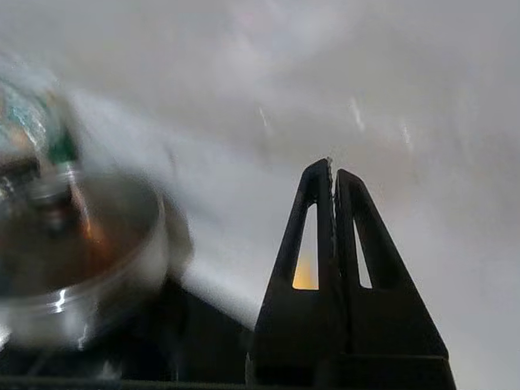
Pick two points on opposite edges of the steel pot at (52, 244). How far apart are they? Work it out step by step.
Real size ≈ 22.5 cm
Endpoints: (17, 194), (111, 327)
Size in the image = √((111 − 17)² + (327 − 194)²) = 163 px
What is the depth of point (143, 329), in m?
0.518
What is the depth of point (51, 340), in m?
0.460
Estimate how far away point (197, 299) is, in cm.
55.2
